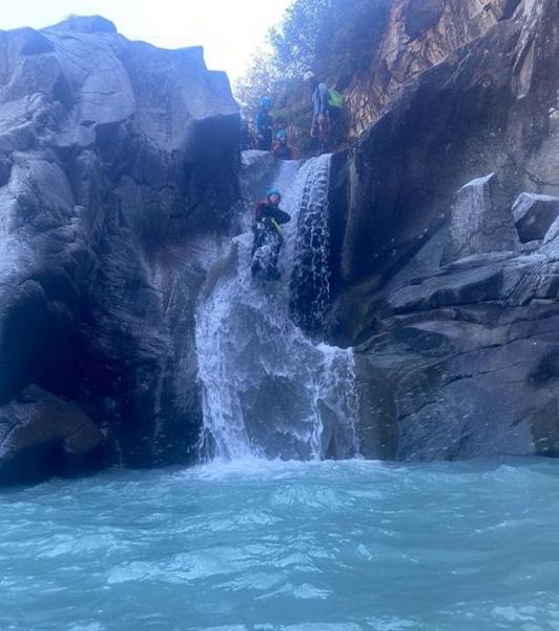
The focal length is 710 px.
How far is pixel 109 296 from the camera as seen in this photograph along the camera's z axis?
10.9 metres

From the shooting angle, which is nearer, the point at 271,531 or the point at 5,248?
the point at 271,531

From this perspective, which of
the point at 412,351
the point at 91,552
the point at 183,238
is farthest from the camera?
the point at 183,238

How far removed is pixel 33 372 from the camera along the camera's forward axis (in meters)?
9.42

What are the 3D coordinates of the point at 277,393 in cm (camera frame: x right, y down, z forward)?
(-2, 113, 1030)

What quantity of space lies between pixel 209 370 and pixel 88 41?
7.67 metres

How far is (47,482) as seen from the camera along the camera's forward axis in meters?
8.88

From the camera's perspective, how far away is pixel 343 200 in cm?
1247

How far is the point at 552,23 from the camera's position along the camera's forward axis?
36.1 ft

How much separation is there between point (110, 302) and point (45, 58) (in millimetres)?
4535

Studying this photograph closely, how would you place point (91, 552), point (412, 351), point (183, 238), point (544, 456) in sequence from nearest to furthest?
point (91, 552), point (544, 456), point (412, 351), point (183, 238)

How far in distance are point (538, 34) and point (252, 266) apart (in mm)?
5765

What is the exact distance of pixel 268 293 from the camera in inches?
466

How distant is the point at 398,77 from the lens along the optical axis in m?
16.9

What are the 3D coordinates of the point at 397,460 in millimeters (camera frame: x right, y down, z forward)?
(1457, 1780, 8797)

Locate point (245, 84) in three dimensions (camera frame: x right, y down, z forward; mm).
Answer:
(-1407, -9501, 29406)

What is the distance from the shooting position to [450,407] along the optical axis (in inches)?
348

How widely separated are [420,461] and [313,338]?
3.64 metres

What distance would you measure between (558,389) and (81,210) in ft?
23.0

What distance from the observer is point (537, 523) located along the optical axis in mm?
5355

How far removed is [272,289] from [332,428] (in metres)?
3.14

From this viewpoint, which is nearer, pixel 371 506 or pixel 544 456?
pixel 371 506

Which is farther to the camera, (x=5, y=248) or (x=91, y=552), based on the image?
(x=5, y=248)
